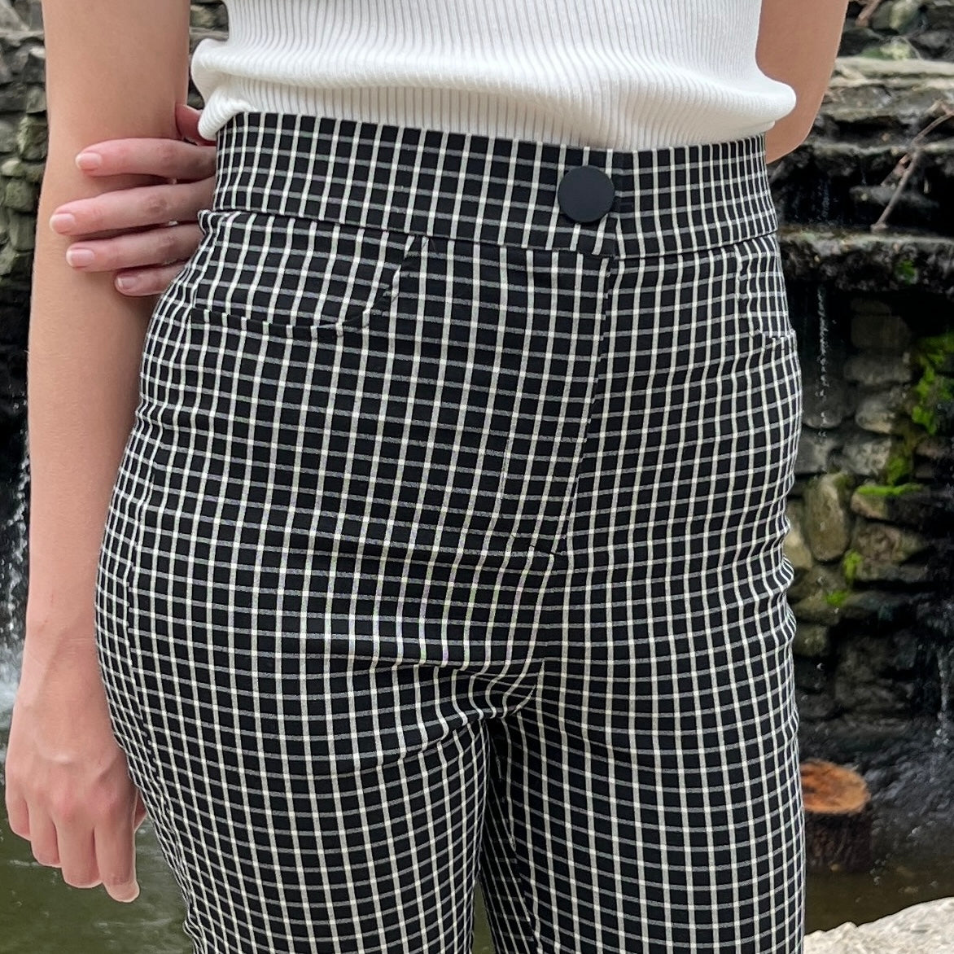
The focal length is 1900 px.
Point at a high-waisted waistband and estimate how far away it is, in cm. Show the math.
Position in the image: (490, 184)
Opposite edges: (220, 161), (772, 207)
Size in the image = √((772 − 220)² + (207 − 161)²) = 554 px
Physical size ≈ 29.3 cm
Depth = focal length × physical size ÷ size in the image = 1900 × 29.3 ÷ 554 = 100.5 cm
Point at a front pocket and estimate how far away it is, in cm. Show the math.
Position in the image: (295, 272)
Opposite edges: (193, 272), (417, 253)
Size in the image = √((417 − 193)² + (272 − 253)²) = 225 px
Physical size ≈ 11.9 cm
Depth = focal length × physical size ÷ size in the image = 1900 × 11.9 ÷ 225 = 100.5 cm
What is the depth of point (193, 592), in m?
1.009
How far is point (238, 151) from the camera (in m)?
1.042
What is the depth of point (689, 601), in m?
1.047
